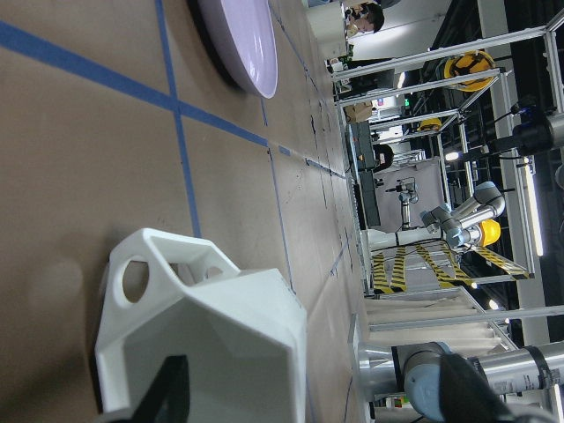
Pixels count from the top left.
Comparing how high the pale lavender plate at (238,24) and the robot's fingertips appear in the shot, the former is higher.
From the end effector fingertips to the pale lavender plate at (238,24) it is 14.6 inches.
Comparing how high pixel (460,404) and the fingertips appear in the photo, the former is lower.
